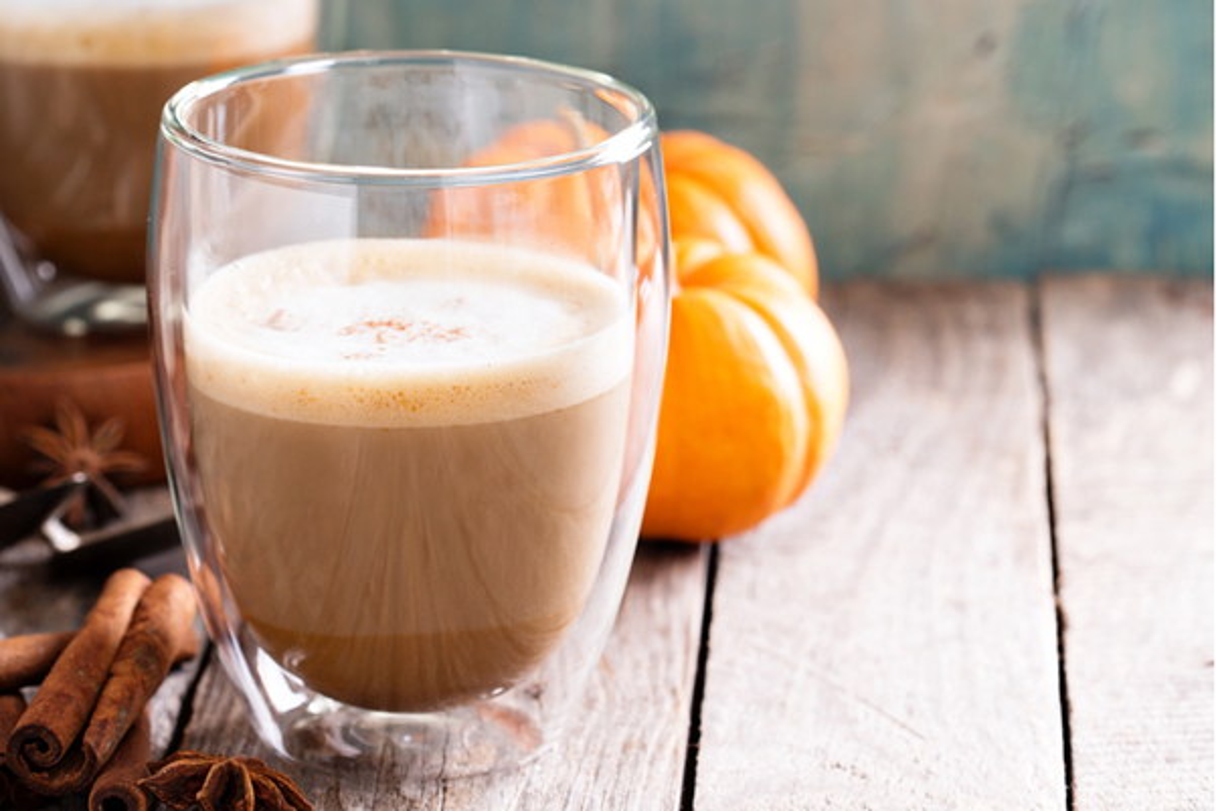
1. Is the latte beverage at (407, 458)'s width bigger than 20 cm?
no
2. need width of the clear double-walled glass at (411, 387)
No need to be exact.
roughly 8 cm
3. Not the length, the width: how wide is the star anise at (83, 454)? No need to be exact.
roughly 3 cm
